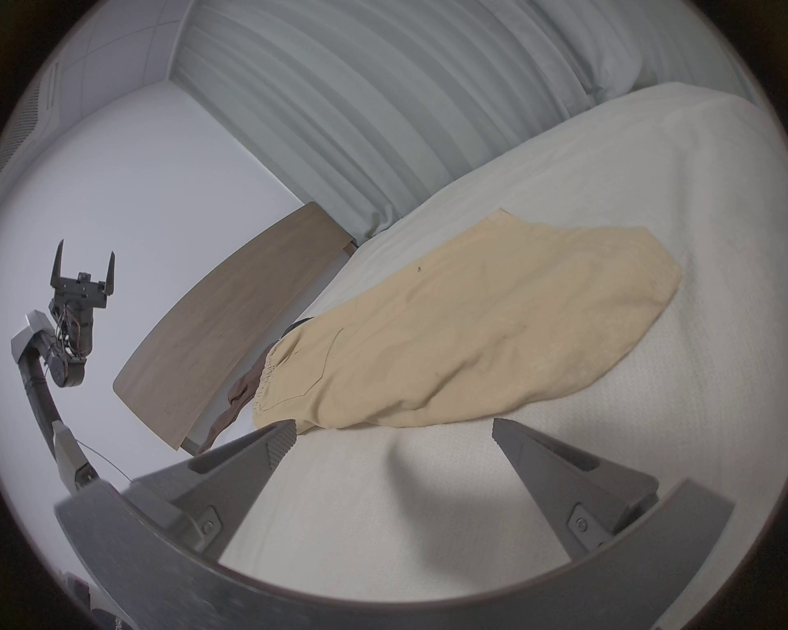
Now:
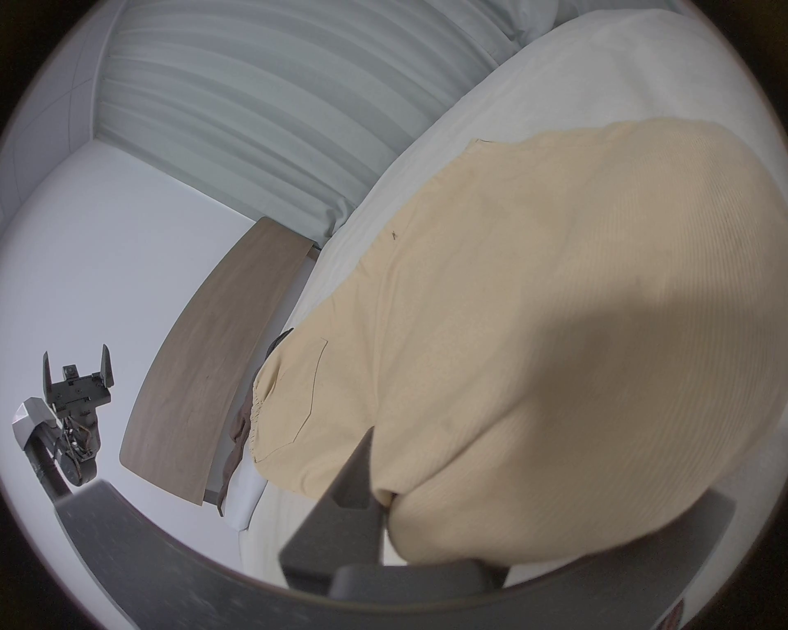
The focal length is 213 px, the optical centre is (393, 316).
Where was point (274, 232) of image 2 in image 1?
[318, 219]
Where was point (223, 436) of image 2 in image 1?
[219, 395]
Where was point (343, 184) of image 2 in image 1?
[395, 193]
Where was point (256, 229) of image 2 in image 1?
[303, 211]
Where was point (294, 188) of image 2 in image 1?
[347, 184]
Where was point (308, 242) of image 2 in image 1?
[348, 237]
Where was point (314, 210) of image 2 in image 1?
[361, 209]
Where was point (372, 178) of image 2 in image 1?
[423, 195]
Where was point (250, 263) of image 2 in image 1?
[289, 242]
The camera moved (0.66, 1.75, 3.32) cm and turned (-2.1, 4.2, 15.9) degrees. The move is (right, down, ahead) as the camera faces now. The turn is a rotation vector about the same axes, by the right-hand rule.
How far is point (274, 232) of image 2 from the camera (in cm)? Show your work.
In image 1: (318, 219)
Lens distortion: too large to triangulate
Depth by eye: about 117.8 cm
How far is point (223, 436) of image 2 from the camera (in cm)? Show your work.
In image 1: (219, 395)
Lens distortion: too large to triangulate
Depth by eye: about 64.3 cm
